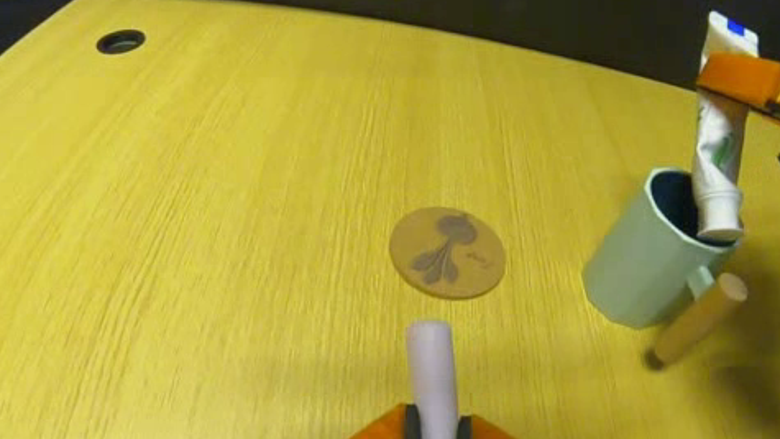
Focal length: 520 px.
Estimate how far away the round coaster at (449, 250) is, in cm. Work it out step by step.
Actual span ≈ 8.8 cm
Edge pixels: (390, 254), (506, 254)
Apparent span = 506 - 390 = 116 px
Depth = focal length · actual span / apparent span = 520 · 8.8 / 116 = 39.4 cm
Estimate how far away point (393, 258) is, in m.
0.360
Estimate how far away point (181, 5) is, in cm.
54.4
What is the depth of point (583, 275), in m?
0.388
